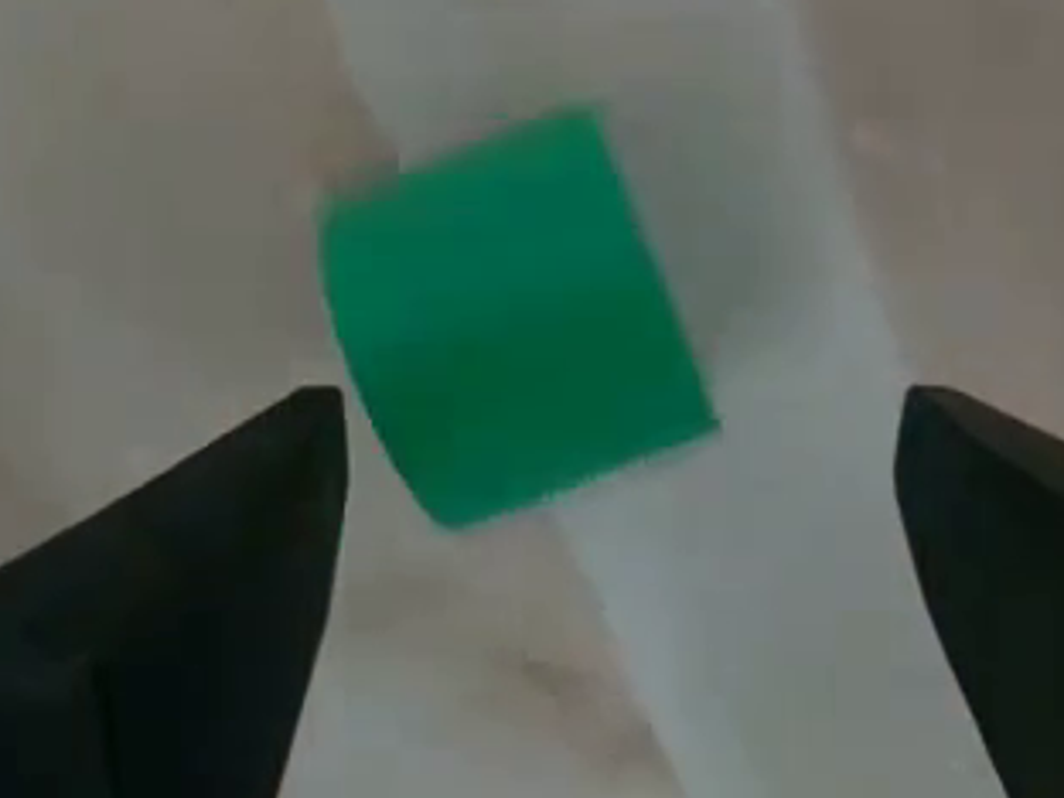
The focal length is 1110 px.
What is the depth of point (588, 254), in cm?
9.7
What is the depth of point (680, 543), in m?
0.130
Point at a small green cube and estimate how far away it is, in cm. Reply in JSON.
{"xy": [509, 322], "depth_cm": 9.7}
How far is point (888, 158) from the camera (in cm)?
11.6
